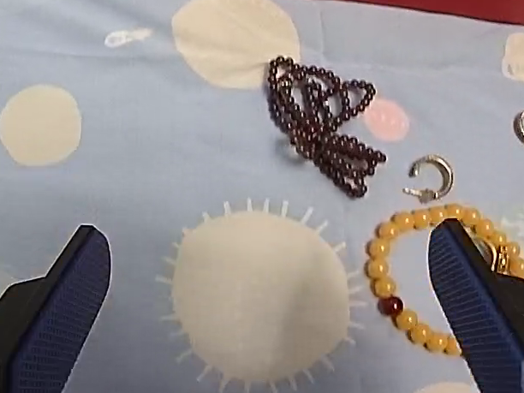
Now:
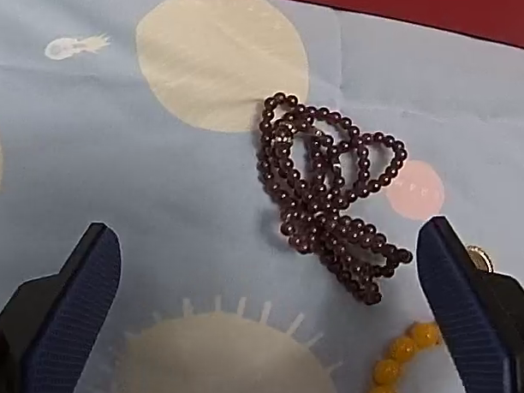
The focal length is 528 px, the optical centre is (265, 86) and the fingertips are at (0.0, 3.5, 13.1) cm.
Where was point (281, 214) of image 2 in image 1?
[289, 139]
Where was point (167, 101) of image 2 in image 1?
[199, 69]
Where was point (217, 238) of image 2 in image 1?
[244, 159]
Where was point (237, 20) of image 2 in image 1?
[244, 11]
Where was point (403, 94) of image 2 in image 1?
[371, 55]
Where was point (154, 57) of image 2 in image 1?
[187, 40]
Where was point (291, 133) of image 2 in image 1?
[291, 82]
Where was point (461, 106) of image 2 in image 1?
[417, 61]
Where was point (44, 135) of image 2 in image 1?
[109, 100]
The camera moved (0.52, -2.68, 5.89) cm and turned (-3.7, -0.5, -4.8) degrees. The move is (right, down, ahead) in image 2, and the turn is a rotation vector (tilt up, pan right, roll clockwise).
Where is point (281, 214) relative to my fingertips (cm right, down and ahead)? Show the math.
Same point in image 1: (289, 139)
Lens distortion: small
Corrected for the turn = (289, 139) rotated by (3.7, 0.5, 4.8) degrees = (290, 107)
Shift in y = 107 − 214 = -107 px
Pixels from centre = 107 − 86 = 21 px
Depth = (focal length × move down − pixels from centre × move ahead) / shift = (528 × (-2.68) − 21 × 5.89) / (-107) = (-1415.04 − 123.69) / (-107) = -1538.73 / (-107) = 14.4 cm
Right of the camera = (x − centre x) × depth / focal length = (281 − 265) × 14.4 / 528 = 0.4 cm
Down from the camera = (y − centre y) × depth / focal length = (214 − 86) × 14.4 / 528 = 3.5 cm
From the fingertips = (right, down, depth) − fingertips = (0.4, 3.5, 14.4) − (0.0, 3.5, 13.1) = (0.4, 0.0, 1.3) cm
Is that point where the fingertips would close? maybe
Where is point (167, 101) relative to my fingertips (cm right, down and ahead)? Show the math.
Same point in image 1: (199, 69)
Lens distortion: small
Corrected for the turn = (199, 69) rotated by (3.7, 0.5, 4.8) degrees = (206, 30)
Shift in y = 30 − 101 = -71 px
Pixels from centre = 30 − 86 = -56 px
Depth = (focal length × move down − pixels from centre × move ahead) / shift = (528 × (-2.68) − (-56) × 5.89) / (-71) = (-1415.04 − (-329.84)) / (-71) = -1085.2 / (-71) = 15.3 cm
Right of the camera = (x − centre x) × depth / focal length = (167 − 265) × 15.3 / 528 = -2.8 cm
Down from the camera = (y − centre y) × depth / focal length = (101 − 86) × 15.3 / 528 = 0.4 cm
From the fingertips = (right, down, depth) − fingertips = (-2.8, 0.4, 15.3) − (0.0, 3.5, 13.1) = (-2.8, -3.1, 2.2) cm
Is that point where the fingertips would close? no
